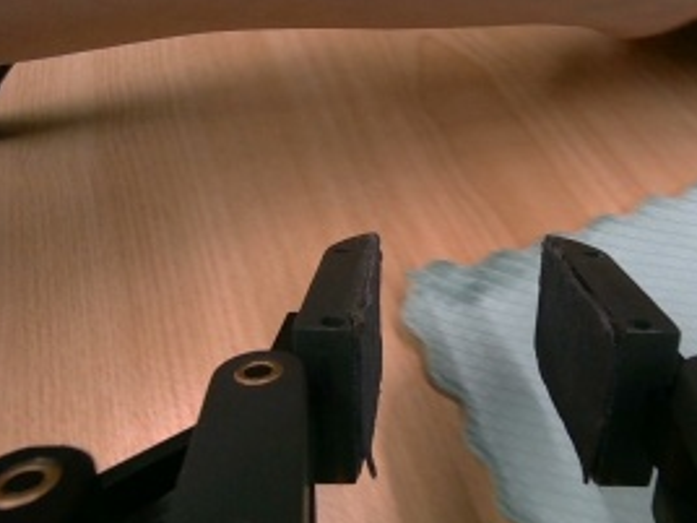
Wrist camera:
Depth of pixel x=6, y=219 from the viewer?
(a) 0.256 m
(b) 0.161 m
(b) 0.161 m
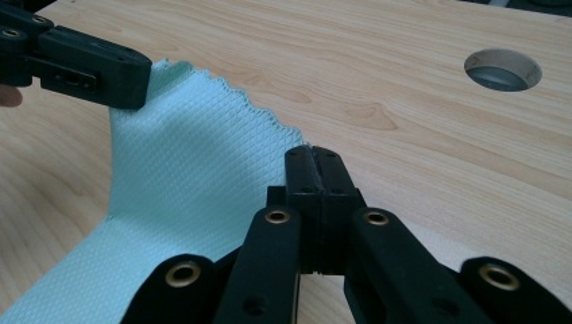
Depth of pixel x=329, y=289 from the viewer?
(a) 0.025 m
(b) 0.082 m
(c) 0.150 m
(d) 0.045 m
(c) 0.150 m
